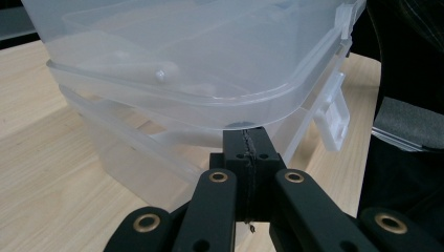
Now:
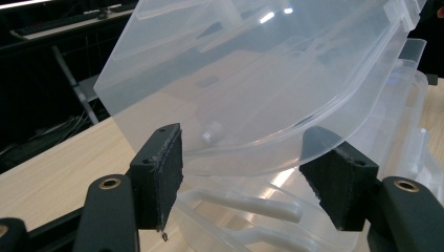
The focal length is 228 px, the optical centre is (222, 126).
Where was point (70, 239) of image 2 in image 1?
on the gripper
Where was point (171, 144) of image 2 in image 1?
on the gripper
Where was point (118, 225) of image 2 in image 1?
on the gripper
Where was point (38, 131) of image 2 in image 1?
out of view
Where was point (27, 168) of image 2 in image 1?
out of view
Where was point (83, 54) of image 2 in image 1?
out of view
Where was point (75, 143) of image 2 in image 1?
out of view
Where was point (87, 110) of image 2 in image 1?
out of view
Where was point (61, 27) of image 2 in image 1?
out of view
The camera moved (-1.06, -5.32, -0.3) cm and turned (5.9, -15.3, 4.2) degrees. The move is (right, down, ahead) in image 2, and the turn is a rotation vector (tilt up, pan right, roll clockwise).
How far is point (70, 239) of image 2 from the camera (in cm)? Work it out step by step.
Same point in image 1: it moves with the camera, so can't triangulate
Estimated depth ≈ 6.3 cm
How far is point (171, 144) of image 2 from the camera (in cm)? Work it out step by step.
Same point in image 1: it moves with the camera, so can't triangulate
Estimated depth ≈ 8.9 cm
